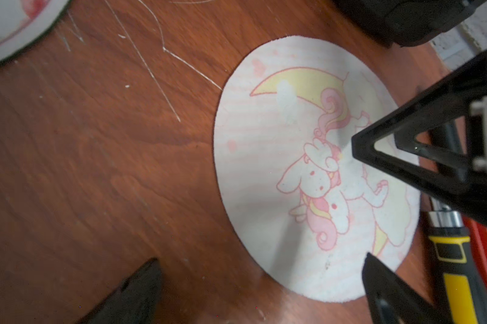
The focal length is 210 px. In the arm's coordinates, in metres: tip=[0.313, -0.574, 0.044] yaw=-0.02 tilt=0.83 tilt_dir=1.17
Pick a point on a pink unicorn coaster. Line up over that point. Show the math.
Pink unicorn coaster: pixel (315, 209)
Spot straight below the gripper: (249, 253)
Gap right in the image ≈ 0.045 m
Gap up in the image ≈ 0.022 m
Image right, in the arm's axes = (cos(yaw), sin(yaw)) = (cos(-0.02), sin(-0.02)) = (1.000, -0.020)
Image up, in the arm's axes = (-sin(yaw), cos(yaw)) = (0.020, 1.000)
Move = gap right × image right + gap up × image up = 0.045 × (1.000, -0.020) + 0.022 × (0.020, 1.000) = (0.045, 0.021) m
Target = tip + move = (0.313, -0.574) + (0.045, 0.021) = (0.358, -0.553) m
Distance to move = √(0.045² + 0.021²) = 0.050 m
Lined up before moving (within 0.02 m)? 0.050 ≥ 0.02, so no
